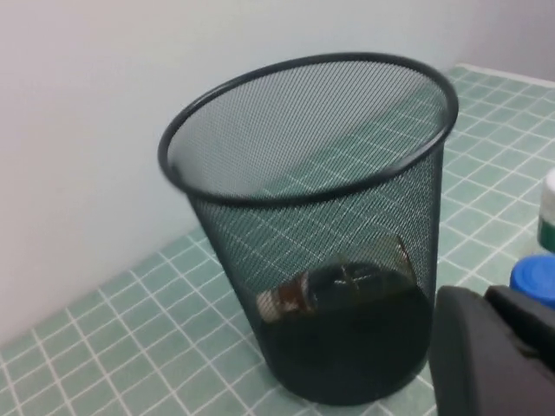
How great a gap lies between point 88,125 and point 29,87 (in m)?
0.075

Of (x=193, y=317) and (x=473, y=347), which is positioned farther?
(x=193, y=317)

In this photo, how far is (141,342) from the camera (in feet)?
2.050

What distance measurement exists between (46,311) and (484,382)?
704 millimetres

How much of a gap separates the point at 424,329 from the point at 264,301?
14.8cm

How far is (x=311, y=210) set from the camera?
0.337 metres

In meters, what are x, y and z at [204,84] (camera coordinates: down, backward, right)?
(-0.170, -0.681, -0.091)

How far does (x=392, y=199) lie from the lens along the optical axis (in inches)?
13.63

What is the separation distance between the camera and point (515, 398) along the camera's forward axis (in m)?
0.067

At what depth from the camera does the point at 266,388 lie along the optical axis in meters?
0.530

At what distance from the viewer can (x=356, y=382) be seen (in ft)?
1.509

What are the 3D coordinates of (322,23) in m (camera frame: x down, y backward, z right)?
(-0.272, -0.749, 0.068)

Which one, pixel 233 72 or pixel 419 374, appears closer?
pixel 419 374

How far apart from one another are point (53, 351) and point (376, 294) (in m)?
0.444

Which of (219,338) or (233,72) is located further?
(233,72)

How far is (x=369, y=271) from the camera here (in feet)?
1.255

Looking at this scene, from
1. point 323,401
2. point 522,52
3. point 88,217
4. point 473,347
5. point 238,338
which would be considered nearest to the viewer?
point 473,347

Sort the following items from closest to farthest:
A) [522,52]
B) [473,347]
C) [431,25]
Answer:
[473,347] → [431,25] → [522,52]

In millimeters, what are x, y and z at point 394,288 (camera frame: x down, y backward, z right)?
(56, -401, 92)

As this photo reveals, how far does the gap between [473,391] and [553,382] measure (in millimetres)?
12

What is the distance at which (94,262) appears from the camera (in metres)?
0.692

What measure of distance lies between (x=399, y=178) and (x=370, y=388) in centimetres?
22.1

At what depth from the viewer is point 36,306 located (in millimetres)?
675
